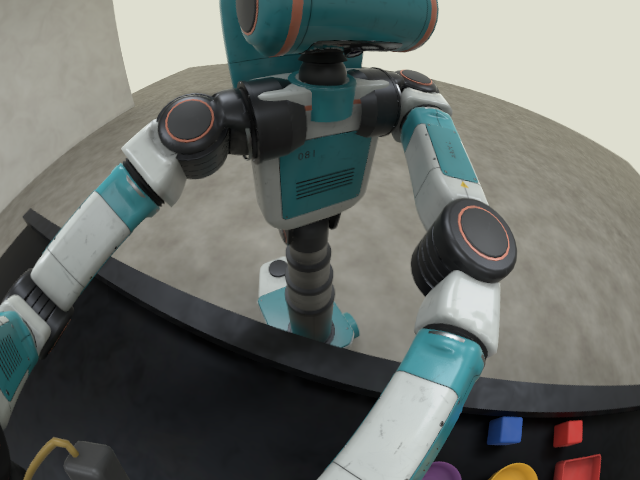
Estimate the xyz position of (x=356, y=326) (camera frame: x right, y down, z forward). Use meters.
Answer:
(0.168, 0.399, 1.208)

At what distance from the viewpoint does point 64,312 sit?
0.235 m

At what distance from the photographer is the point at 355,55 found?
11.13 inches

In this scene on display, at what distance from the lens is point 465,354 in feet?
0.583

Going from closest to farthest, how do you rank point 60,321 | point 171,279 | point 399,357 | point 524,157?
point 60,321
point 399,357
point 171,279
point 524,157

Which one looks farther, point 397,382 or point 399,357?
point 399,357

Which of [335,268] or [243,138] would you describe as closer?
[243,138]

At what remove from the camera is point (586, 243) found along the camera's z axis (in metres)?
1.754

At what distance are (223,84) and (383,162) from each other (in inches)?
162.09

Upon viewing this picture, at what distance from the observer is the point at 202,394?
41.0 centimetres

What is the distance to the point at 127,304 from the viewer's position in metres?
0.525

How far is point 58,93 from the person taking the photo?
2.524 m

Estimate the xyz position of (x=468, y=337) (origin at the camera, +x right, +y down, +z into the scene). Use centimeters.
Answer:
(12.0, 7.9, 18.9)

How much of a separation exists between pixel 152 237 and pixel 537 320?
8.839ft

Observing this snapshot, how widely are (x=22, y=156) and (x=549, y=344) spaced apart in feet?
21.125

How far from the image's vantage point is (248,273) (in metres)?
1.554

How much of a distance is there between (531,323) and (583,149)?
17.937 ft

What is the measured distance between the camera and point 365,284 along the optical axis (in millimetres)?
1513

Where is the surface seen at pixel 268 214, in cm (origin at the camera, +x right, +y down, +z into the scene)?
(-9.2, -4.6, 48.0)

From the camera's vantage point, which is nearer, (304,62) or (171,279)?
(304,62)

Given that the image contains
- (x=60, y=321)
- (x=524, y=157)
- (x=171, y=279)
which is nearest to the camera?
(x=60, y=321)

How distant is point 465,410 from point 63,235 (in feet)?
2.153

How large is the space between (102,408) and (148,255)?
149.3 cm
